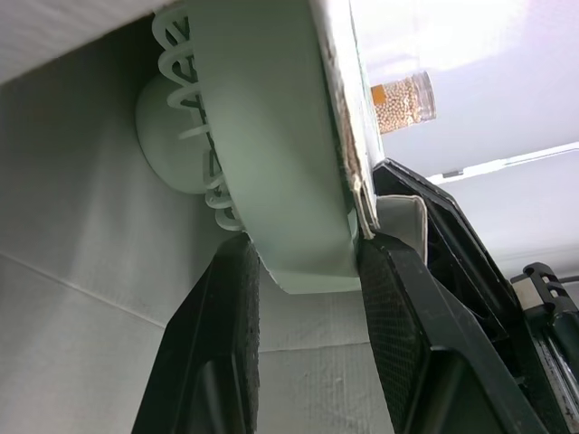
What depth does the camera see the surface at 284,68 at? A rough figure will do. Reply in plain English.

Roughly 63mm from the viewpoint.

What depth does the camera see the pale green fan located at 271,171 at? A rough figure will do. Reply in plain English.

Roughly 72mm from the viewpoint.

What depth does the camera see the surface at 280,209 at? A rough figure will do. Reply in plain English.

Roughly 77mm from the viewpoint.

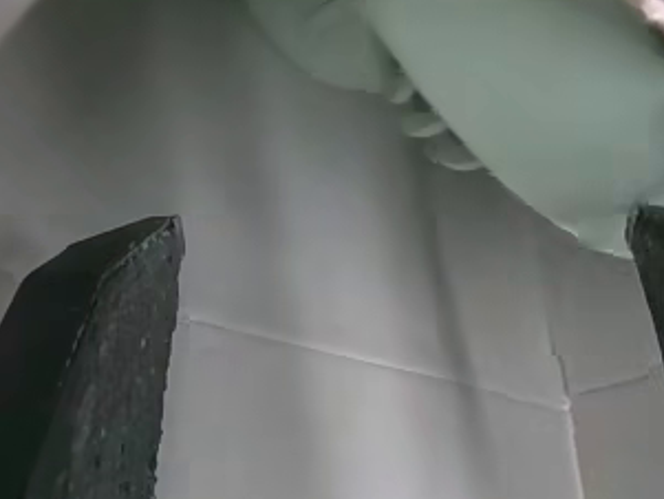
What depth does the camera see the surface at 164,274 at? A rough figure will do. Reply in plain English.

Roughly 92mm from the viewpoint.

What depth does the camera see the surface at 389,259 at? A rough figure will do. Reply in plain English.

Roughly 160mm from the viewpoint.

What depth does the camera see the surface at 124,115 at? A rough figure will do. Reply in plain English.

Roughly 123mm from the viewpoint.

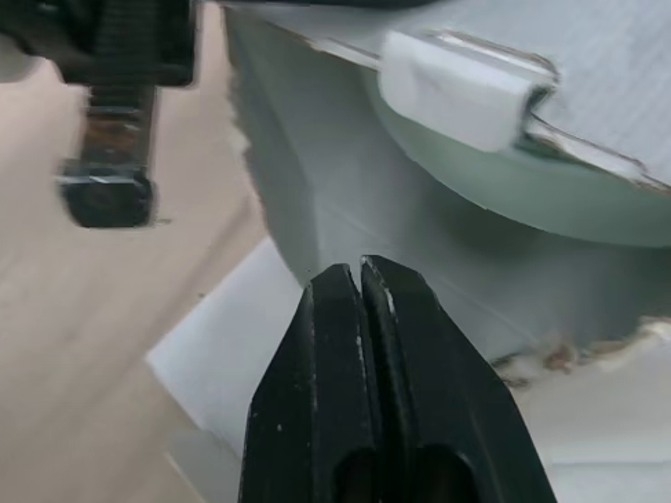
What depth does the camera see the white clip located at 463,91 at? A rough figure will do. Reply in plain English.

Roughly 98mm from the viewpoint.

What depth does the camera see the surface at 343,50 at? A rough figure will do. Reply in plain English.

Roughly 108mm from the viewpoint.

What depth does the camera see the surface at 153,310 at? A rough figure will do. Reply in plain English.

Roughly 230mm from the viewpoint.

